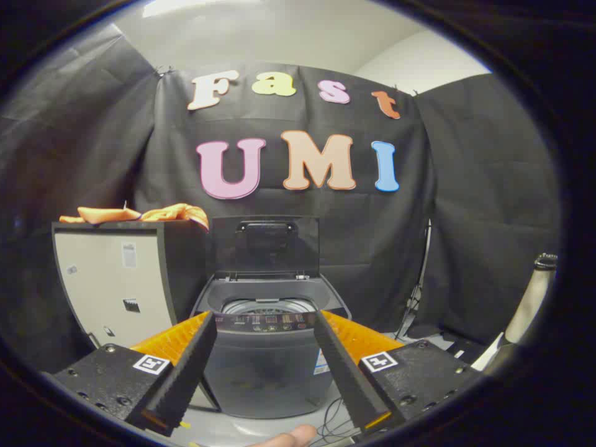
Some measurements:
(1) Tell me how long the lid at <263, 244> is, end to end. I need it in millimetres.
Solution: 336
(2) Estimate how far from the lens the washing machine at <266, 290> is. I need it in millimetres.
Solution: 613
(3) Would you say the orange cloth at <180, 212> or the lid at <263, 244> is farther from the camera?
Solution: lid
